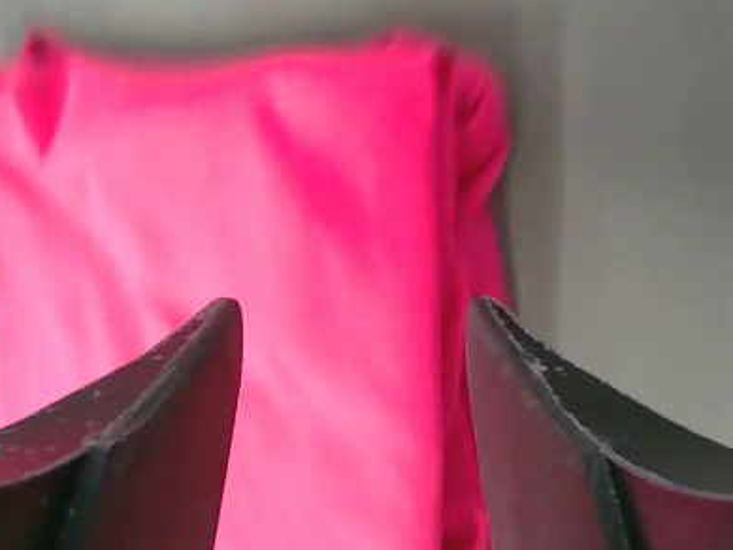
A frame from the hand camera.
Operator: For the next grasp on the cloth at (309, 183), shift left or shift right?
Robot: Left
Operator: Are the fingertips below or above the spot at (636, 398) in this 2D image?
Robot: Above
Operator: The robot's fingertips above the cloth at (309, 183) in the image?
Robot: No
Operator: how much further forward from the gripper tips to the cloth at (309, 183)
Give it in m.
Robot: 0.051 metres
